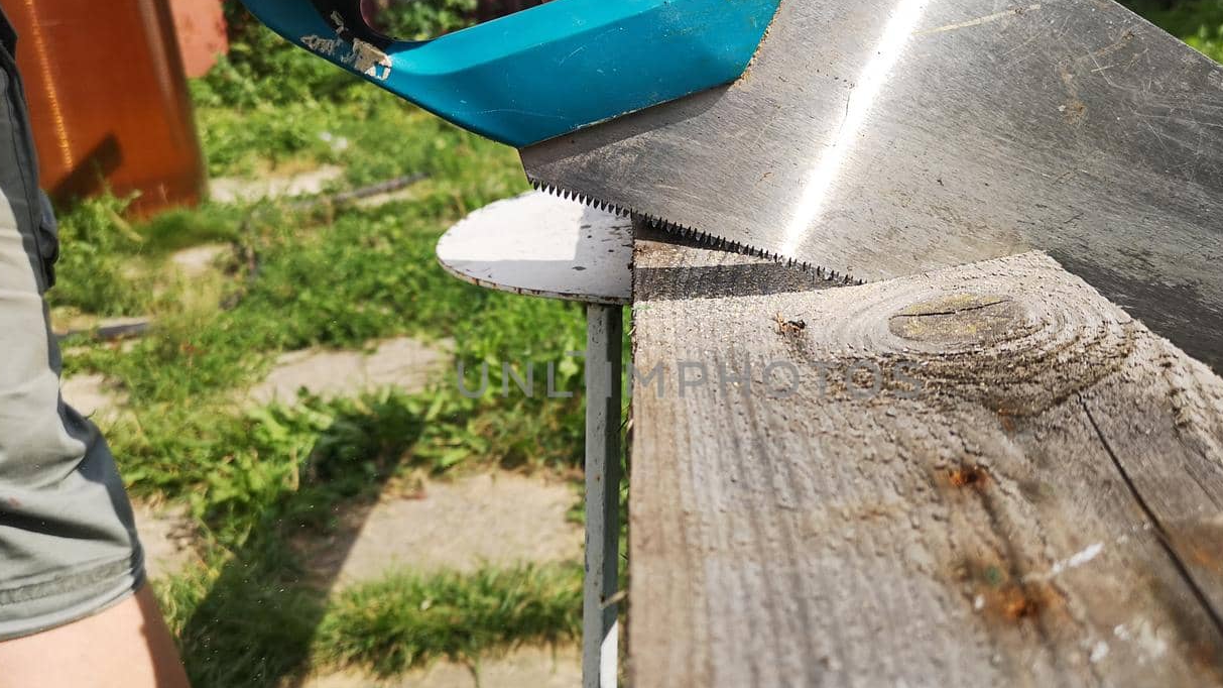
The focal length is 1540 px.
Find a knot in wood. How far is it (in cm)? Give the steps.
Pixel: (1007, 334)
Opposite edges: (884, 328), (1133, 344)
Size in the image = sqrt((1133 - 884)**2 + (344 - 328)**2) = 250 px
Actual size ~ 5.5 cm
Distance = focal length * actual size / size in the image = 1540 * 5.5 / 250 = 33.9 cm
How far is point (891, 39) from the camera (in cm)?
40.2
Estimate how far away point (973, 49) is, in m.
0.40
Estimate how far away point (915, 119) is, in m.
0.40
